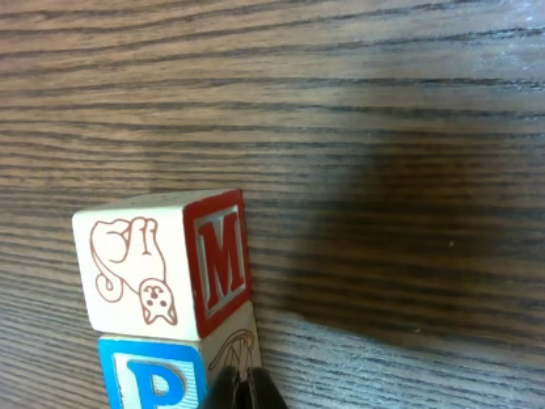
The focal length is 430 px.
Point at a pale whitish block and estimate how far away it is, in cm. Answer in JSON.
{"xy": [161, 243], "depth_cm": 8.9}
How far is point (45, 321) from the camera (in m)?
0.155
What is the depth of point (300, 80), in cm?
10.1
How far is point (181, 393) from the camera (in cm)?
9.6
